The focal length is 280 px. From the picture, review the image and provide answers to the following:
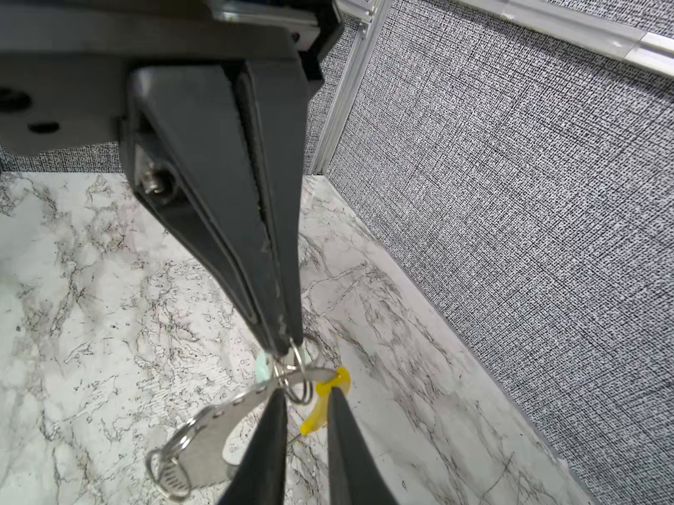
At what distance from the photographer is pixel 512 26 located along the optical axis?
1.637 feet

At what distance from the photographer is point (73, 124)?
6.9 centimetres

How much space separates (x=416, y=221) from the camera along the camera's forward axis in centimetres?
69.8

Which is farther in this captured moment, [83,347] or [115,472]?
[83,347]

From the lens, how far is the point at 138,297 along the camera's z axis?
388mm

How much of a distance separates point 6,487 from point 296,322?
0.36 m

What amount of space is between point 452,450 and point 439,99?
23.71 inches

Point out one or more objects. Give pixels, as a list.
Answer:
- yellow sleeve [321,406]

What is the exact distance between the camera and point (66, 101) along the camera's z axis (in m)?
0.06

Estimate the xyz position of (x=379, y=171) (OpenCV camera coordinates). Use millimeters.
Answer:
(108, -203, 759)

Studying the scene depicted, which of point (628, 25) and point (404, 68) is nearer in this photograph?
point (628, 25)

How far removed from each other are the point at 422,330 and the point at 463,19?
0.57 meters

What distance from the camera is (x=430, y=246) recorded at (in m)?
0.68

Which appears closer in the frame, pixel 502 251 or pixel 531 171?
pixel 531 171

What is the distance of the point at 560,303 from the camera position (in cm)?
51.9

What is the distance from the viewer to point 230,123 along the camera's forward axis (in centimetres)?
6.7

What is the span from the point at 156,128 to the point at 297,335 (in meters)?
0.07

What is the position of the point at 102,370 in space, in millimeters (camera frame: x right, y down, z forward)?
(-279, 133, 315)
